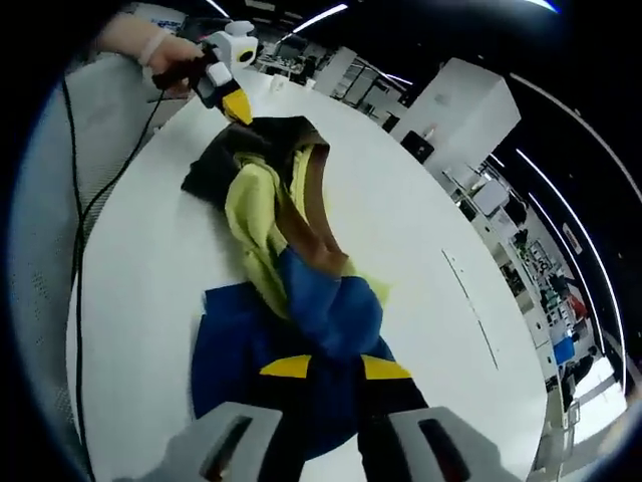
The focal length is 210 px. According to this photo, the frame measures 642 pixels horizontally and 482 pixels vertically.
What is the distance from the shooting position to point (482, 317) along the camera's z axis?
34.8 cm

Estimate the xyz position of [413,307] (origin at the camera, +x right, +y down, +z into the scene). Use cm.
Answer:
(10.2, 6.2, 24.8)

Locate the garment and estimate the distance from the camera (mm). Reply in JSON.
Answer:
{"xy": [316, 301], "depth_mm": 131}

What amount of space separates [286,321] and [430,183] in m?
0.966

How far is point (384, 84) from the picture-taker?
451.9cm

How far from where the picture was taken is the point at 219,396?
0.095 m

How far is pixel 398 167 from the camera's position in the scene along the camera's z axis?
0.683m

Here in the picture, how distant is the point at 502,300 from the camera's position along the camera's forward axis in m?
0.508

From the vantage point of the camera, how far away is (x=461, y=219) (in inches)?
31.49

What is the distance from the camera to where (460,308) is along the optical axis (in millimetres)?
317

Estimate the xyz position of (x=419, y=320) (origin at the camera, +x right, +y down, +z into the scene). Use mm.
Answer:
(108, 77, 239)

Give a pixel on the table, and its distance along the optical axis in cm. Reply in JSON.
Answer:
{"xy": [431, 221], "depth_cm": 50.2}

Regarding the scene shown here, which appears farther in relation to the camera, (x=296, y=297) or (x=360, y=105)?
(x=360, y=105)

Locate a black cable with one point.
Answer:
(82, 217)

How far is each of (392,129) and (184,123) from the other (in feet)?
10.643

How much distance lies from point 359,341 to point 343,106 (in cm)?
153.5

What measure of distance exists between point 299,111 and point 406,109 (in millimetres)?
2874

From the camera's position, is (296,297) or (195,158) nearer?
(296,297)

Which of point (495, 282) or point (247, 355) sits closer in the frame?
point (247, 355)

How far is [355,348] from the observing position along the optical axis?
121 millimetres
